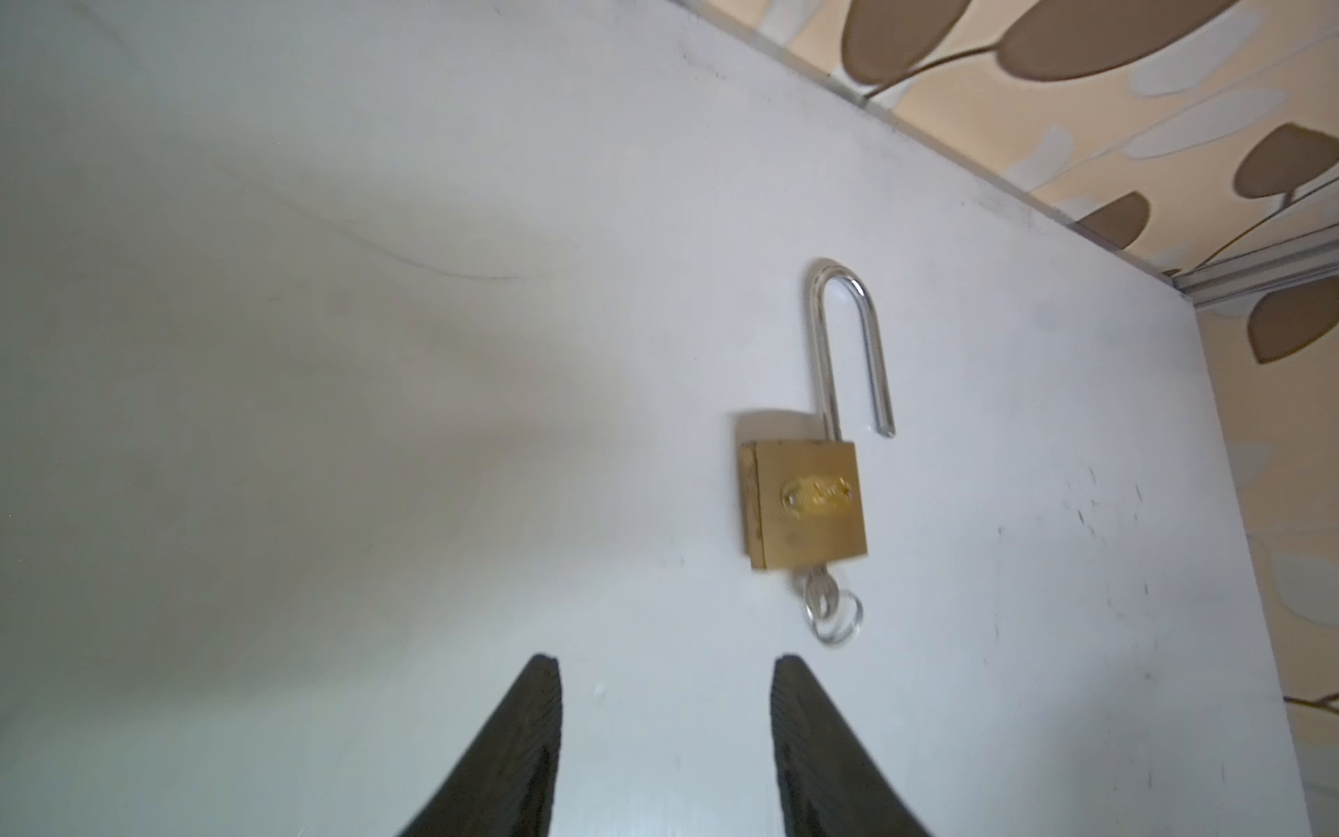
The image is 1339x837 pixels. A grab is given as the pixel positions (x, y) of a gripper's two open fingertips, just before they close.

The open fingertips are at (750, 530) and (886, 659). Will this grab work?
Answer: No

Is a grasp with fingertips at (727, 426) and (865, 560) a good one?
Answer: Yes

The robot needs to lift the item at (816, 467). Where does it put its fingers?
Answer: [[766, 401], [833, 603]]

